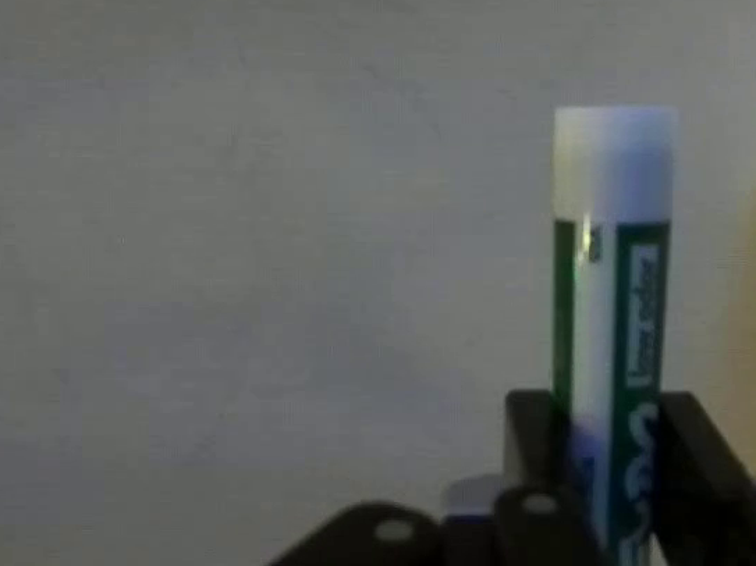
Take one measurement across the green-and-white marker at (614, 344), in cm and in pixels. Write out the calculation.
Actual size ≈ 1.7 cm
Edges: (553, 341), (661, 347)
Size in pixels = √((661 − 553)² + (347 − 341)²) = 108 px
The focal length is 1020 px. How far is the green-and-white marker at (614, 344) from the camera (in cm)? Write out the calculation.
Distance = focal length × actual size ÷ size in pixels = 1020 × 1.7 ÷ 108 = 16.1 cm
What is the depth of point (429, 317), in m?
0.274
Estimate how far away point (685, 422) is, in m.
0.153
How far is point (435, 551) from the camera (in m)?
0.117
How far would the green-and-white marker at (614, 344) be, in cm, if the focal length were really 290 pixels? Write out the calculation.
Distance = focal length × actual size ÷ size in pixels = 290 × 1.7 ÷ 108 = 4.6 cm
